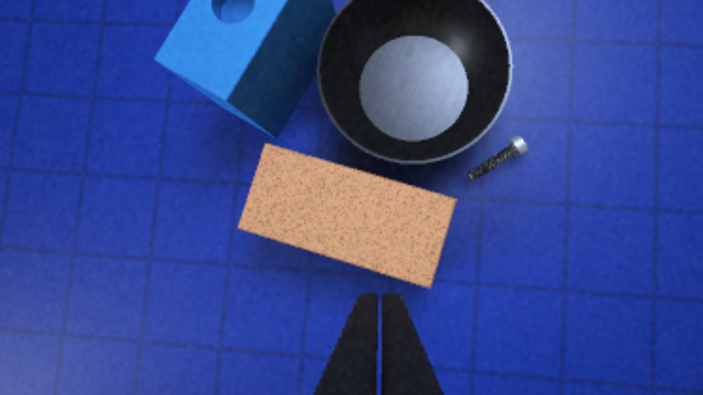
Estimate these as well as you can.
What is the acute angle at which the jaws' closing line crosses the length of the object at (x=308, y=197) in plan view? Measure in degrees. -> 16°.
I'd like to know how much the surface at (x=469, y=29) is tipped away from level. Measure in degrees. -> 56°.
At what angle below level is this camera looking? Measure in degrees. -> 80°.
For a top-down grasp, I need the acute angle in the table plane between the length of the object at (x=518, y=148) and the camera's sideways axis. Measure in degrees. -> 33°.
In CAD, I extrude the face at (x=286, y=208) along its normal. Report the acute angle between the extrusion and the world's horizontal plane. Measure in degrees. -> 90°.
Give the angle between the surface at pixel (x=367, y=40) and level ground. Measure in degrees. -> 47°.
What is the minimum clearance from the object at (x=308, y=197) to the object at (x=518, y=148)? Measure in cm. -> 1.7 cm.
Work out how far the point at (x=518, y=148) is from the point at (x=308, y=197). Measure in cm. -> 11.0 cm.
